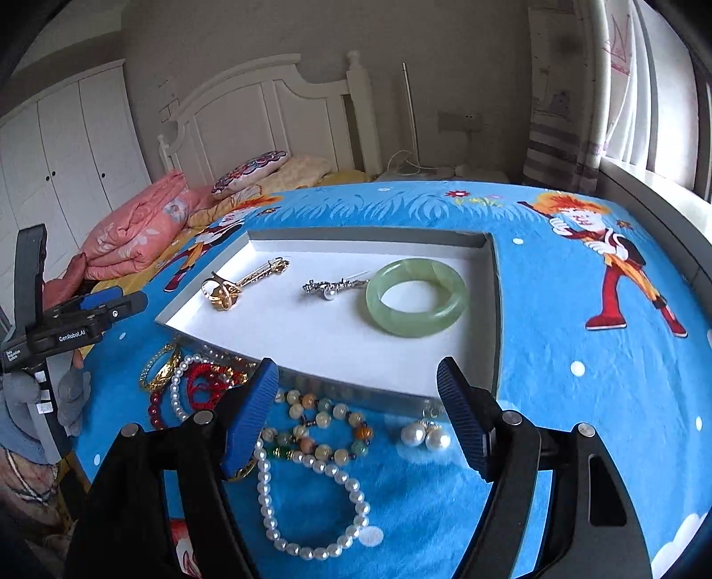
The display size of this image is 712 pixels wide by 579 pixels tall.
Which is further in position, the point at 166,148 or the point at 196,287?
the point at 166,148

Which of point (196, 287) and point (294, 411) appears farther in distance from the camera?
point (196, 287)

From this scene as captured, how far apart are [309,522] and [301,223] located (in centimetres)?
36.8

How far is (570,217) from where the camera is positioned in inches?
11.59

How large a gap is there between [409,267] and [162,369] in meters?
0.237

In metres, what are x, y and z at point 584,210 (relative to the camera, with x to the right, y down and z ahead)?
(0.354, -0.132, 0.307)

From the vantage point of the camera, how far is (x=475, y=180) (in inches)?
33.19

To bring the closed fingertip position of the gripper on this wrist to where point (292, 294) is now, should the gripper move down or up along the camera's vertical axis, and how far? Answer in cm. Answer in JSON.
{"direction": "up", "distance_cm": 3.7}

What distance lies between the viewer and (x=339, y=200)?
1.430ft

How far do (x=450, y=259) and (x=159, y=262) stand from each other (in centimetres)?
104.1

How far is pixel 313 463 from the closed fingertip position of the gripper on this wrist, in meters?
0.062

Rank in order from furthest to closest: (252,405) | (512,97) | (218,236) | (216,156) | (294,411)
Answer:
(216,156)
(512,97)
(218,236)
(294,411)
(252,405)

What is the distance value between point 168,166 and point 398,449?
2.165 m

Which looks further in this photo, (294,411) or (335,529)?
(294,411)

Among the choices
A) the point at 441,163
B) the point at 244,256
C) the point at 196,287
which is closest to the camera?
the point at 196,287

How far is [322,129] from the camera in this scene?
1057mm

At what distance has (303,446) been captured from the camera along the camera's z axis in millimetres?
138

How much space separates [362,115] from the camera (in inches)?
37.70

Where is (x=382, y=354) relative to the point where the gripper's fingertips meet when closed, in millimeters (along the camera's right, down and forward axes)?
(15, 5, 58)

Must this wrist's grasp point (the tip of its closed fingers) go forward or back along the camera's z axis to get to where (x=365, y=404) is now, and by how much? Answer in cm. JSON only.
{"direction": "forward", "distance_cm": 2.2}

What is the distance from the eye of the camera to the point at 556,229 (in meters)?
0.274

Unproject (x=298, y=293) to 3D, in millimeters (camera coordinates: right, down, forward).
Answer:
(-56, -1, 255)

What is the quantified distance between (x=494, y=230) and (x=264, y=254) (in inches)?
11.09

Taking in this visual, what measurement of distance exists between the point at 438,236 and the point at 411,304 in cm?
7.8

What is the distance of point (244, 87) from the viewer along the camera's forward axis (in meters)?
0.988

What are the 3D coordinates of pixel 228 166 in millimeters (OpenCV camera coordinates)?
(-747, -739, 1334)

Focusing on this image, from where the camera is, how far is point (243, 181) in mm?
939
